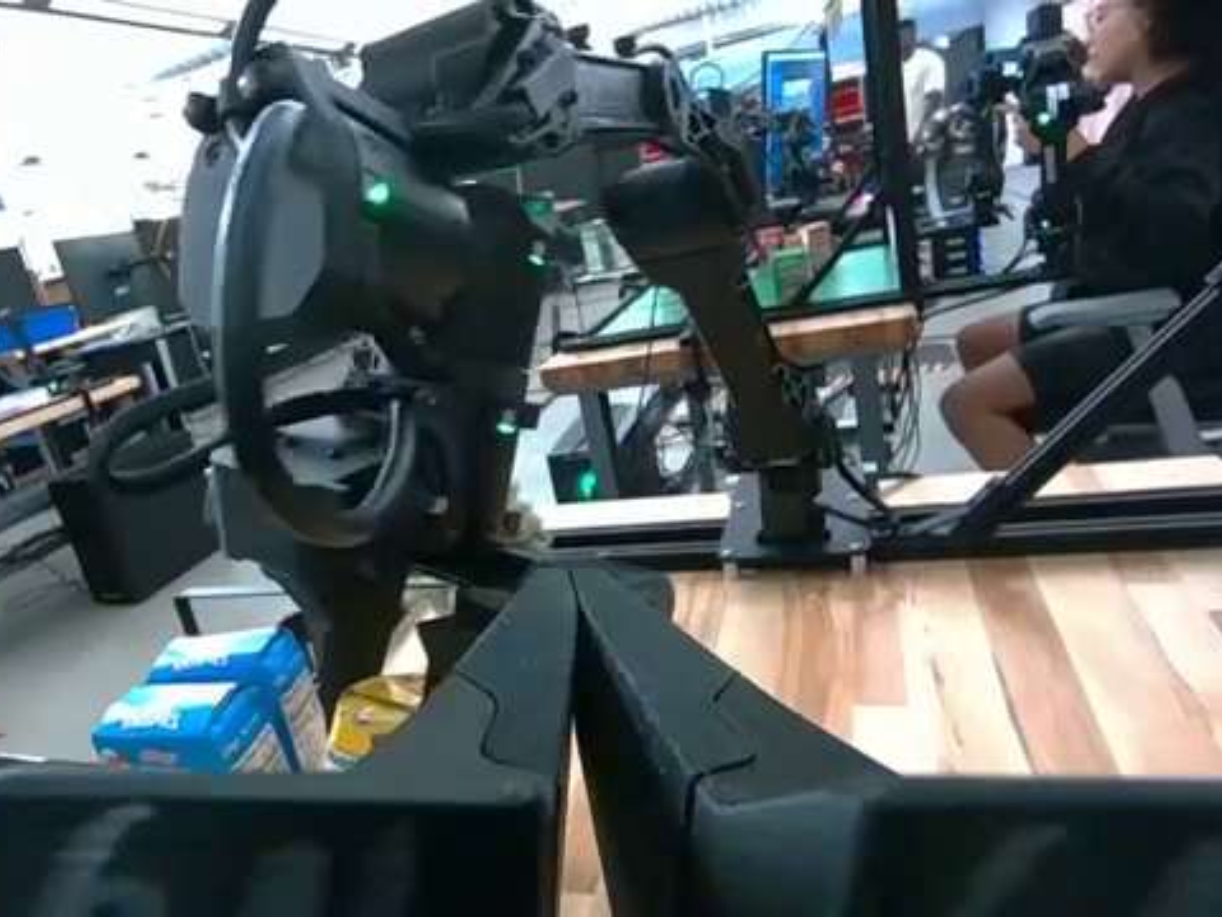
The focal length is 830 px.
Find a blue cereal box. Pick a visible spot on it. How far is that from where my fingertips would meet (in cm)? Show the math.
Where the fingertips would meet: pixel (578, 610), depth ≈ 11.0 cm
Blue cereal box: pixel (176, 727), depth ≈ 38.4 cm
Forward = object depth − fingertip depth = 38.4 − 11.0 = 27.4 cm
Right of the fingertips ≈ -16.2 cm
Down from the fingertips ≈ 10.3 cm
Straight-line distance = √(forward² + right² + down²) = √(27.4² + (-16.2)² + 10.3²) = 33.5 cm
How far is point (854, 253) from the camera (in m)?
1.880
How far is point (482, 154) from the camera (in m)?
0.263
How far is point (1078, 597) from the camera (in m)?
0.606
